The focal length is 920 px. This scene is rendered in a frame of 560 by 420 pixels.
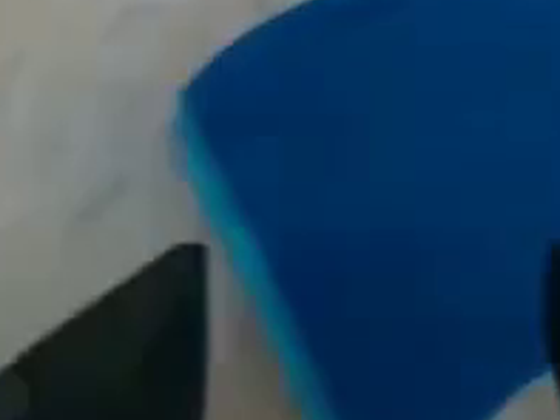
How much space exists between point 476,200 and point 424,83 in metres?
0.019

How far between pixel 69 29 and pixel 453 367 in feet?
0.242

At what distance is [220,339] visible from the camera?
0.429 ft

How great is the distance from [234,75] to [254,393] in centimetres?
4.5

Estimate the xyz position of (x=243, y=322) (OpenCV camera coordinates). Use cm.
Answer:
(-0.5, 1.5, 12.9)

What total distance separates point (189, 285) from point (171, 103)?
5.0cm

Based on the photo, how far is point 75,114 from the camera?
13.4cm

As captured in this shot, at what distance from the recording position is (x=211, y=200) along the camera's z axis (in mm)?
132

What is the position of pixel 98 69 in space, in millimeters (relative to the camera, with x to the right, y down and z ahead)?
(-27, -21, 136)

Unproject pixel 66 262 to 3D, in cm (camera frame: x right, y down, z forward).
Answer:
(-3.0, 0.7, 13.0)

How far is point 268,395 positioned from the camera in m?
0.131

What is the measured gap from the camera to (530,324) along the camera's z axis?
132 millimetres

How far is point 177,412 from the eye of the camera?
89 millimetres

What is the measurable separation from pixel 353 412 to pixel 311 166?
3.4cm

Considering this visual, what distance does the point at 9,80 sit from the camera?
13.3 centimetres

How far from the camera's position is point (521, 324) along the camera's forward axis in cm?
13.2

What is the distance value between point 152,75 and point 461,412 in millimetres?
66

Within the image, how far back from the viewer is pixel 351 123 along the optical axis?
0.435 ft
